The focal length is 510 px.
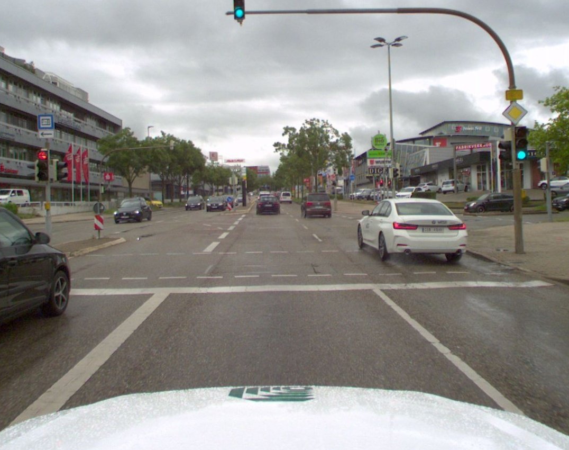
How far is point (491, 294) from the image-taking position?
307 inches

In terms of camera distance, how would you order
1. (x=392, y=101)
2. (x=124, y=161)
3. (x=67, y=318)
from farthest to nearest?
(x=124, y=161) > (x=392, y=101) > (x=67, y=318)

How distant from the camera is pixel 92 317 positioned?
6.32 meters

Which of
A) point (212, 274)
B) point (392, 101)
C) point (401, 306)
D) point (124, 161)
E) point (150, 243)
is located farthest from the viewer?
point (124, 161)

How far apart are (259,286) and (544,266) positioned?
6.01m

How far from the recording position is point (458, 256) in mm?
11581

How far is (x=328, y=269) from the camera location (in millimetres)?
10279

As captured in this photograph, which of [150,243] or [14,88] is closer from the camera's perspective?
[150,243]

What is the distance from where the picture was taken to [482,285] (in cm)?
854

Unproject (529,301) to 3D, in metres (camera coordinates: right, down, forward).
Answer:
(3.36, 1.03, 7.35)

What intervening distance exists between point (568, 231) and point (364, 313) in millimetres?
12400

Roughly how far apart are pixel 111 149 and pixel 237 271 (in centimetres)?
5118

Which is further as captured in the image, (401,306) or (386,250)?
(386,250)

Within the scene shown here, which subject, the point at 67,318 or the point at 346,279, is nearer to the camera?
the point at 67,318

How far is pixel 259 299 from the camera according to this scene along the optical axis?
7.27 metres

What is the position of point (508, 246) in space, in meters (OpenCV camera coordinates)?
(5.67, 0.53, 13.43)

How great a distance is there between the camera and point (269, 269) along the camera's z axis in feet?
34.0

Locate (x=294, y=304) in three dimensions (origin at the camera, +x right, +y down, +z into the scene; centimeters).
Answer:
(11, 108, 724)

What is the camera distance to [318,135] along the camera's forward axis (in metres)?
58.9

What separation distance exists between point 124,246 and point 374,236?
7432 millimetres

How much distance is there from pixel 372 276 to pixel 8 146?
6087 centimetres

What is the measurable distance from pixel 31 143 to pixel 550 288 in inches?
2565

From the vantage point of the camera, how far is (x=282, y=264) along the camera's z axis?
11.0 meters
